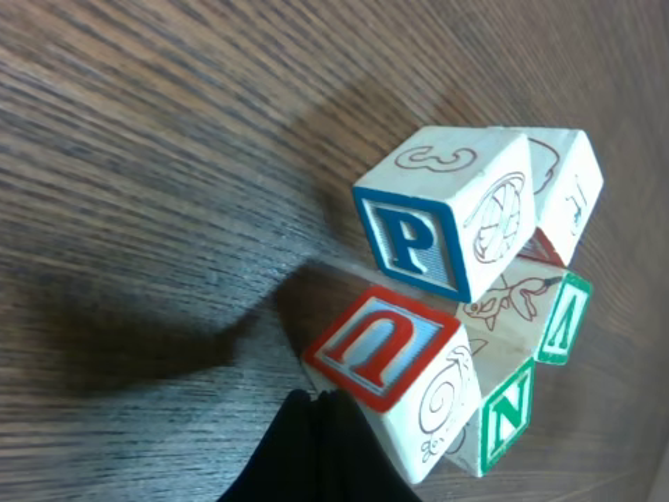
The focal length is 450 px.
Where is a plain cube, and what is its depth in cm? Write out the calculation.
Pixel: (567, 180)
Endpoints: (553, 129), (566, 265)
Size in pixels = √((566 - 553)² + (265 - 129)²) = 137 px
Real size ≈ 4.0 cm
Distance from the camera = focal length × real size / size in pixels = 450 × 4.0 / 137 = 13.1 cm
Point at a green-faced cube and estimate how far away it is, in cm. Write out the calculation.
Pixel: (531, 307)
Endpoints: (510, 339), (546, 264)
Size in pixels = √((546 - 510)² + (339 - 264)²) = 83 px
Real size ≈ 2.6 cm
Distance from the camera = focal length × real size / size in pixels = 450 × 2.6 / 83 = 14.1 cm
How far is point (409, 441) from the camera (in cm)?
9.7
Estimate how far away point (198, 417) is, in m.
0.098
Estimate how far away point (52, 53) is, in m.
0.066
